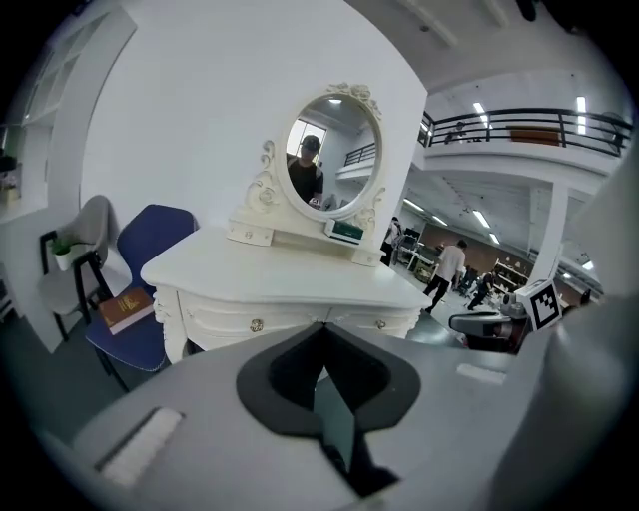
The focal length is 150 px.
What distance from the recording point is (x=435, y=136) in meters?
2.161

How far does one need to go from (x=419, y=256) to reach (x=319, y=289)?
559.9 cm

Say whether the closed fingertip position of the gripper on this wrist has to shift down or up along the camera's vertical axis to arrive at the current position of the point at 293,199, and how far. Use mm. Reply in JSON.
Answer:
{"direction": "up", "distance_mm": 294}

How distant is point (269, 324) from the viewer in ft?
1.127

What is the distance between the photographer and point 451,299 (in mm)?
3719

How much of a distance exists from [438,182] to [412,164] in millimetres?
1121

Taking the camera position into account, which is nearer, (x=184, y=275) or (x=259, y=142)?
(x=184, y=275)

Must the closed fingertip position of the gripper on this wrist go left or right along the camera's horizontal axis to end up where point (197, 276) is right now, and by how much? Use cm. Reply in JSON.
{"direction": "left", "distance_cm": 27.9}

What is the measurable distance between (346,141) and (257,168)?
43.3 centimetres

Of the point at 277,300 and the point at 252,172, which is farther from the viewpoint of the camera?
the point at 252,172

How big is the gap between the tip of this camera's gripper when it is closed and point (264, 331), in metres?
0.316

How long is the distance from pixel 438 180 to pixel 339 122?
3493mm

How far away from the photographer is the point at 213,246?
16.44 inches

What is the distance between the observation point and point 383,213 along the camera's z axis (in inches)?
31.42

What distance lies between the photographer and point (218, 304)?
270 millimetres

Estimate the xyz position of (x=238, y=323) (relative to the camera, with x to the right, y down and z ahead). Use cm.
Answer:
(-19.6, 16.1, 30.7)

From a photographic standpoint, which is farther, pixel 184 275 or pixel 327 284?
pixel 327 284

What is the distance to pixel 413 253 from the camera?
5012 millimetres

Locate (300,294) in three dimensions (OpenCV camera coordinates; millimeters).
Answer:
(-53, 95, 349)

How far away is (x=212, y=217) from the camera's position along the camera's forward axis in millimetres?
560

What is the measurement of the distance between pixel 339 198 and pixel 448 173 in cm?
280.4

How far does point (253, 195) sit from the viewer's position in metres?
0.563

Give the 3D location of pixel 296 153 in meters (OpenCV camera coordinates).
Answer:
(-0.110, -0.433, 0.560)

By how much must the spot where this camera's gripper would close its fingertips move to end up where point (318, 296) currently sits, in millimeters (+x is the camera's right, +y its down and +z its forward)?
(-18, 50, 255)

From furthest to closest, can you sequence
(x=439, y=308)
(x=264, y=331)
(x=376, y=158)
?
(x=439, y=308)
(x=376, y=158)
(x=264, y=331)

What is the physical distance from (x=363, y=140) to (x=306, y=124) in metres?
0.291

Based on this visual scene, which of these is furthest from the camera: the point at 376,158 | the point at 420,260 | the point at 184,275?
the point at 420,260
